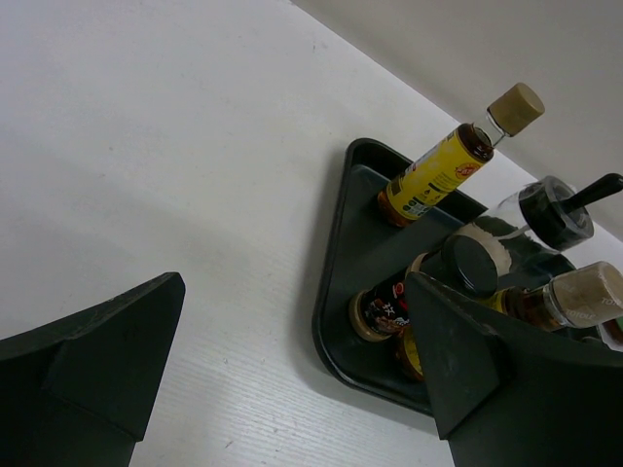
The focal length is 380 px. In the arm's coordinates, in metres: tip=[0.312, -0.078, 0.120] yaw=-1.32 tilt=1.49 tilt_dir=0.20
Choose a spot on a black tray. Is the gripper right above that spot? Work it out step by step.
Black tray: at (366, 250)
Going straight down, the gripper lands at: (207, 354)
Error right in the picture ≈ 0.126 m
Error up in the picture ≈ 0.108 m
Picture right, in the arm's axes = (cos(yaw), sin(yaw)) = (cos(-1.32), sin(-1.32)) = (0.248, -0.969)
Picture up, in the arm's axes = (-sin(yaw), cos(yaw)) = (0.969, 0.248)
Move = error right × picture right + error up × picture up = 0.126 × (0.248, -0.969) + 0.108 × (0.969, 0.248) = (0.136, -0.095) m
New position = tip + move = (0.312, -0.078) + (0.136, -0.095) = (0.448, -0.173) m
Distance to move = √(0.136² + (-0.095)²) = 0.166 m
Lined up (within 0.02 m)? 0.166 ≥ 0.02, so no
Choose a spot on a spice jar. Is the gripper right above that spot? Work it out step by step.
Spice jar: at (463, 265)
Going straight down, the gripper lands at: (207, 354)
Error right in the picture ≈ 0.106 m
Error up in the picture ≈ 0.036 m
Picture right, in the arm's axes = (cos(yaw), sin(yaw)) = (cos(-1.32), sin(-1.32)) = (0.248, -0.969)
Picture up, in the arm's axes = (-sin(yaw), cos(yaw)) = (0.969, 0.248)
Move = error right × picture right + error up × picture up = 0.106 × (0.248, -0.969) + 0.036 × (0.969, 0.248) = (0.061, -0.094) m
New position = tip + move = (0.312, -0.078) + (0.061, -0.094) = (0.373, -0.172) m
Distance to move = √(0.061² + (-0.094)²) = 0.112 m
Lined up (within 0.02 m)? 0.112 ≥ 0.02, so no
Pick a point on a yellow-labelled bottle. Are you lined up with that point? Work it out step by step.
Yellow-labelled bottle: at (465, 150)
Going straight down, the gripper lands at: (207, 354)
Error right in the picture ≈ 0.146 m
Error up in the picture ≈ 0.147 m
Picture right, in the arm's axes = (cos(yaw), sin(yaw)) = (cos(-1.32), sin(-1.32)) = (0.248, -0.969)
Picture up, in the arm's axes = (-sin(yaw), cos(yaw)) = (0.969, 0.248)
Move = error right × picture right + error up × picture up = 0.146 × (0.248, -0.969) + 0.147 × (0.969, 0.248) = (0.179, -0.105) m
New position = tip + move = (0.312, -0.078) + (0.179, -0.105) = (0.491, -0.183) m
Distance to move = √(0.179² + (-0.105)²) = 0.208 m
Lined up (within 0.02 m)? 0.208 ≥ 0.02, so no
